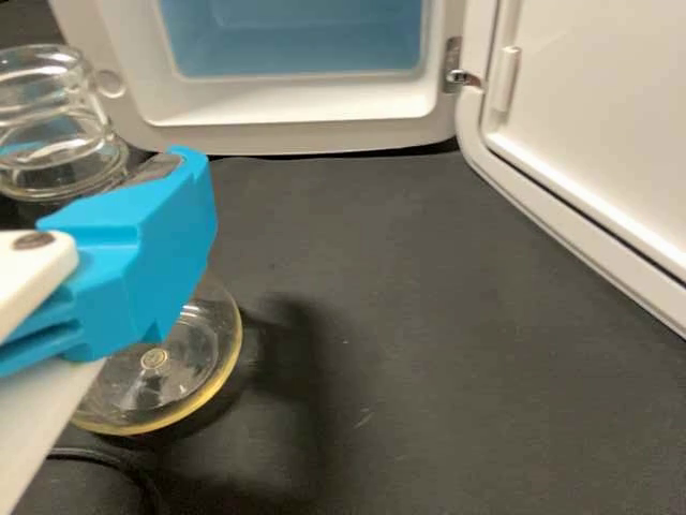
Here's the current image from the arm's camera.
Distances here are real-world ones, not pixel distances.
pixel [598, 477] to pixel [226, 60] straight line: 0.408 m
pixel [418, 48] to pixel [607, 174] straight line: 0.216 m
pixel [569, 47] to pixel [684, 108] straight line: 0.063 m
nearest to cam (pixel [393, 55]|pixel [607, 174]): Pixel [607, 174]
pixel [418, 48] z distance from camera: 0.382 m
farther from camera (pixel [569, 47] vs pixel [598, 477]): Pixel [569, 47]
